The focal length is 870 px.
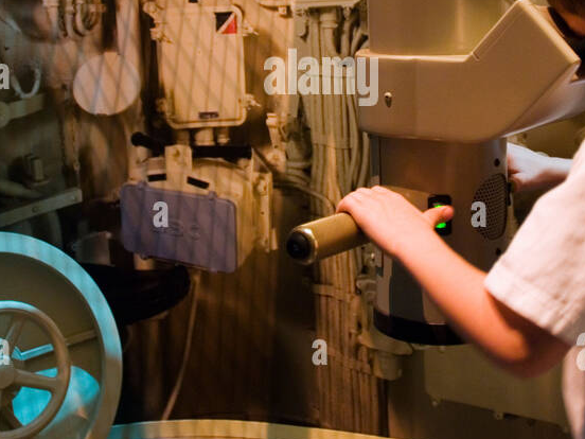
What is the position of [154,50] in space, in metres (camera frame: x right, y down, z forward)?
(-0.47, -0.58, 2.98)

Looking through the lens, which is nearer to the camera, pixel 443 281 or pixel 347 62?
pixel 443 281

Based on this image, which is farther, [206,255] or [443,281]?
[206,255]

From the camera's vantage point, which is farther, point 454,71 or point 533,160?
point 533,160

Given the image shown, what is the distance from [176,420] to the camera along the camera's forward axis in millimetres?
3104

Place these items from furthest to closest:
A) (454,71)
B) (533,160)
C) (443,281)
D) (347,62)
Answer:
(347,62) > (533,160) > (454,71) > (443,281)

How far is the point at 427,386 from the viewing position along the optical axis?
9.78ft

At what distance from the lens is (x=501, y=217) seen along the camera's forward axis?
156 cm

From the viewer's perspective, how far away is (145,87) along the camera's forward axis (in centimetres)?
301

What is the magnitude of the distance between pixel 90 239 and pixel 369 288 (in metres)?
0.98

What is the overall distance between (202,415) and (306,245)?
2.03 meters

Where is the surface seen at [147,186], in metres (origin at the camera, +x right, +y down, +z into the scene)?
(-0.50, -0.12, 3.06)

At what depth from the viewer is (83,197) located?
3.07 meters

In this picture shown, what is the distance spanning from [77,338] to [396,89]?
4.30 feet

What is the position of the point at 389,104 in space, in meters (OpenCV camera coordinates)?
(0.17, -0.20, 1.51)

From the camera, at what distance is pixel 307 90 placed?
116 inches

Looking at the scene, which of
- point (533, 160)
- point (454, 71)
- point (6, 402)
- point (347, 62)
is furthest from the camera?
point (347, 62)

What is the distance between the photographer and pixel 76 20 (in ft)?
9.40

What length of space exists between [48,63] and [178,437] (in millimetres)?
1309

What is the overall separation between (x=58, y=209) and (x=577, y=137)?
1.72 meters

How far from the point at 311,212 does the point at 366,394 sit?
0.66 m

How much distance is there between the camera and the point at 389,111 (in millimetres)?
1519

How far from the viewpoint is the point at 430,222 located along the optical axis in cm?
142
